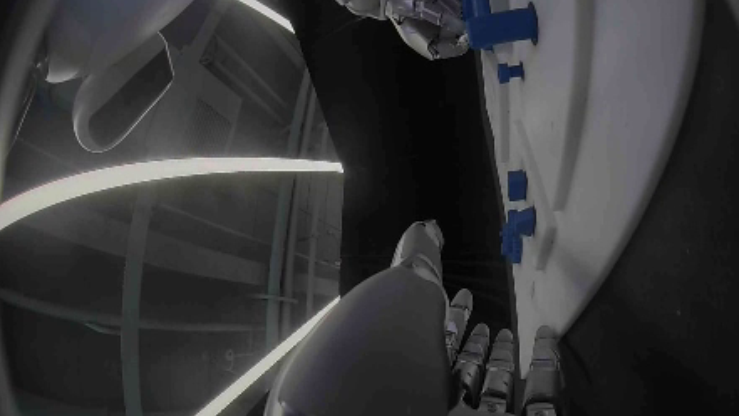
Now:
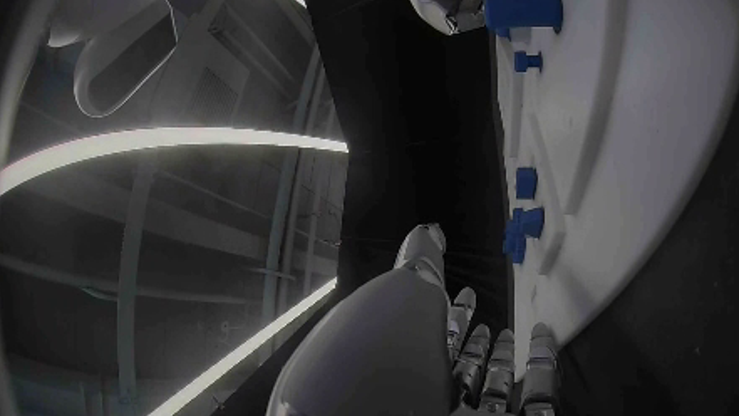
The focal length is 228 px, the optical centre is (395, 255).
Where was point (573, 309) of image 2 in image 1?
[568, 299]
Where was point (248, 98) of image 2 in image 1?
[242, 125]
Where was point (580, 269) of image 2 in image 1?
[571, 259]
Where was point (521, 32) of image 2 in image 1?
[503, 47]
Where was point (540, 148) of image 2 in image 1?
[527, 151]
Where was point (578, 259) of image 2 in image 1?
[569, 250]
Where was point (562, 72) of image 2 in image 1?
[541, 80]
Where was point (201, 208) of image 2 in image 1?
[201, 238]
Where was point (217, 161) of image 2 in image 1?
[214, 191]
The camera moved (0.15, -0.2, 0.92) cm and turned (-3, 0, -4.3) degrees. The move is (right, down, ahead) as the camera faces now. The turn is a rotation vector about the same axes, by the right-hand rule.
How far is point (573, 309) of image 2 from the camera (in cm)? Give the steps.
In image 1: (568, 299)
Lens distortion: too large to triangulate
Depth ≈ 9.8 cm
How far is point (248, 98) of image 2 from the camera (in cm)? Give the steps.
In image 1: (242, 125)
Lens distortion: too large to triangulate
Depth ≈ 203.2 cm
